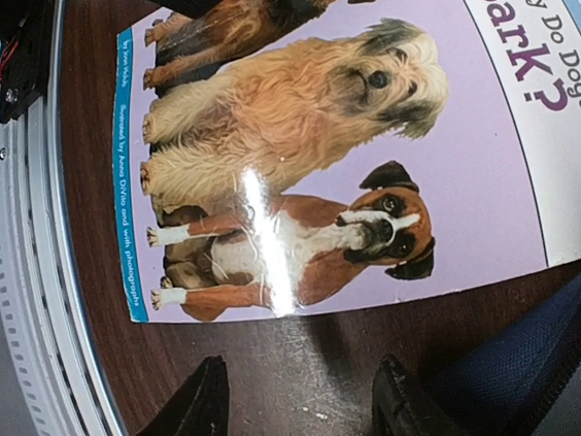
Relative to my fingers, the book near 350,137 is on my right.
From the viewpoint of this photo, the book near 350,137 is 12.1 cm away.
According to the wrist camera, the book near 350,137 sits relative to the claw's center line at 5.4 cm up.
